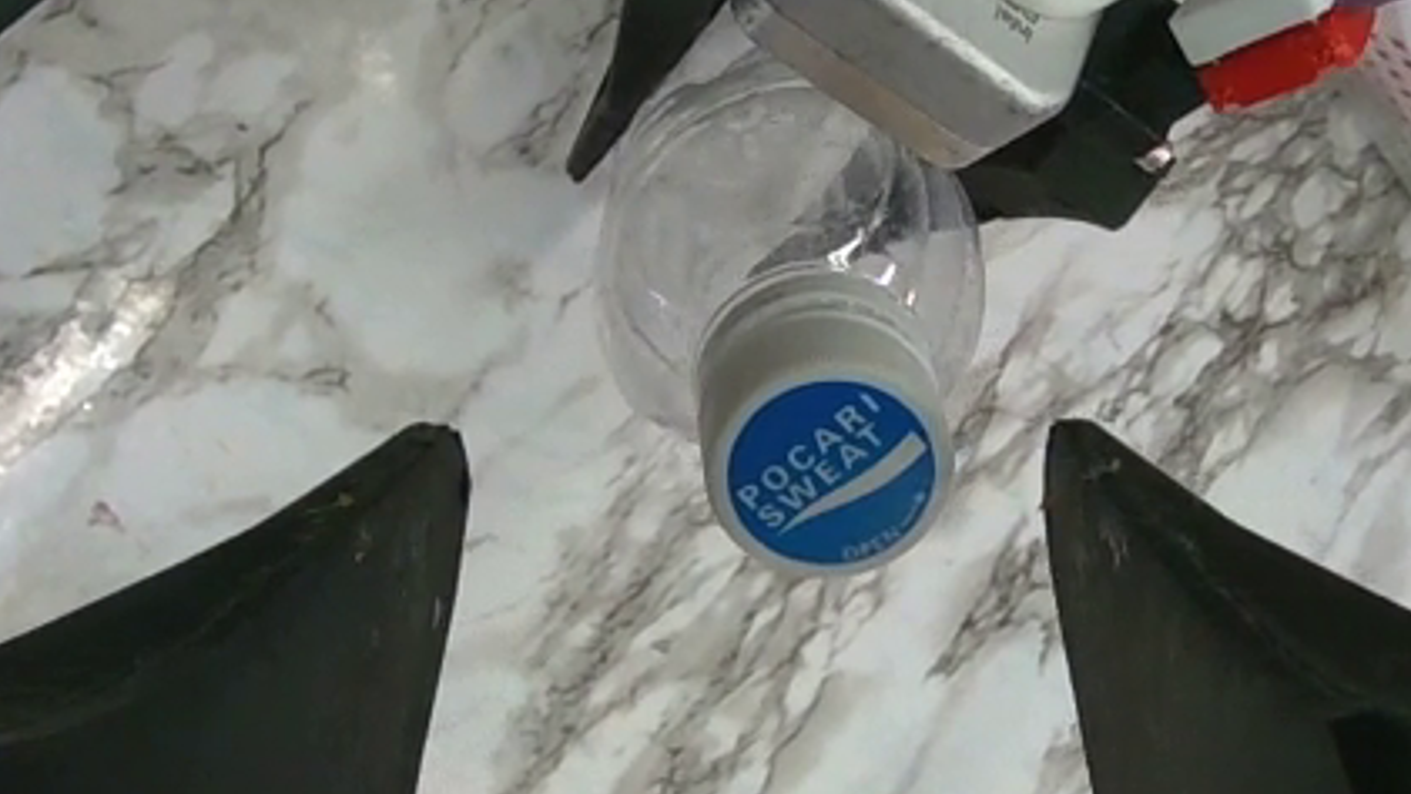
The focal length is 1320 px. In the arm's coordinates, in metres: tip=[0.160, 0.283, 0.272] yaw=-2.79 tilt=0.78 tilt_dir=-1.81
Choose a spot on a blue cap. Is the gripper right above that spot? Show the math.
Blue cap: pixel (829, 467)
Going straight down, the gripper lands at: (749, 455)
Offset right in the picture ≈ 0.008 m
Offset up in the picture ≈ -0.002 m
Picture right, in the arm's axes = (cos(yaw), sin(yaw)) = (cos(-2.79), sin(-2.79)) = (-0.939, -0.344)
Picture up, in the arm's axes = (-sin(yaw), cos(yaw)) = (0.344, -0.939)
Move = offset right × picture right + offset up × picture up = 0.008 × (-0.939, -0.344) + (-0.002) × (0.344, -0.939) = (-0.008, -0.001) m
Goal = tip + move = (0.160, 0.283) + (-0.008, -0.001) = (0.152, 0.282) m
Distance to move = √((-0.008)² + (-0.001)²) = 0.008 m
Lined up (within 0.02 m)? 0.008 < 0.02, so yes
